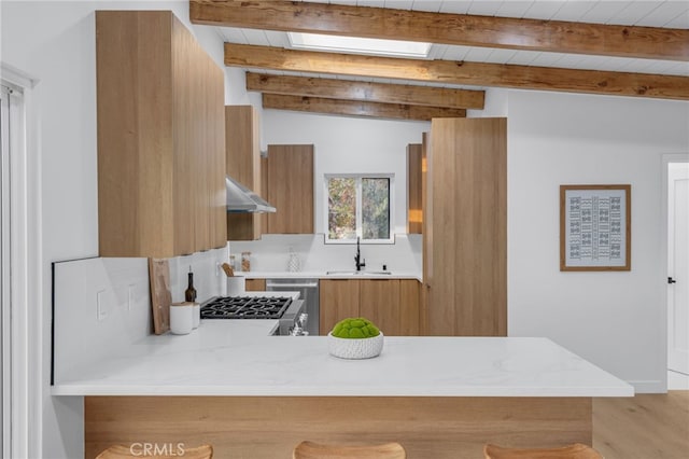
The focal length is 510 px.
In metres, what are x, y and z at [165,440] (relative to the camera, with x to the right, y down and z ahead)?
(-0.71, 0.83, 2.01)

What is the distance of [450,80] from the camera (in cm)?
429

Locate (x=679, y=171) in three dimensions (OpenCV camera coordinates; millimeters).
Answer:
(3342, -574, 5059)

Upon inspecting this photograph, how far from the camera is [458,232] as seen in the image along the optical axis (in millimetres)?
4547

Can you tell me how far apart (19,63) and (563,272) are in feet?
13.9

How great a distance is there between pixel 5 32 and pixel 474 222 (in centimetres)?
373

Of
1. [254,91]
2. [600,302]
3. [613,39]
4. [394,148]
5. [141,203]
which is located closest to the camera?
[141,203]

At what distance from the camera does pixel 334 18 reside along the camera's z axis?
3188 mm

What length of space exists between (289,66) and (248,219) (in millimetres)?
1439

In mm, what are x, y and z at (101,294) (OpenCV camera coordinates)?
(-1039, 279, 2172)

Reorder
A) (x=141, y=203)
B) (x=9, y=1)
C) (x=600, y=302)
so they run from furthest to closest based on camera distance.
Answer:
(x=600, y=302) > (x=141, y=203) > (x=9, y=1)

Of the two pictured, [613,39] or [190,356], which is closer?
[190,356]

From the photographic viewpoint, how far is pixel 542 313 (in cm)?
453

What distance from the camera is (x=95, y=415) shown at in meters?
2.02

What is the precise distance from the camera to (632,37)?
304 cm

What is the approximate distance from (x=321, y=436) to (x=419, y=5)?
2.49 m

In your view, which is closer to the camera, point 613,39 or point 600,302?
point 613,39

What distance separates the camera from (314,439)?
2.01 metres

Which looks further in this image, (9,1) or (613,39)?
(613,39)

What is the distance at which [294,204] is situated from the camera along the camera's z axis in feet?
20.0

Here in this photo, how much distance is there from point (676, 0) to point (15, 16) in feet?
9.97

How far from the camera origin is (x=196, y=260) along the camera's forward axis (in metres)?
3.60

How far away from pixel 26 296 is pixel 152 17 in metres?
1.18
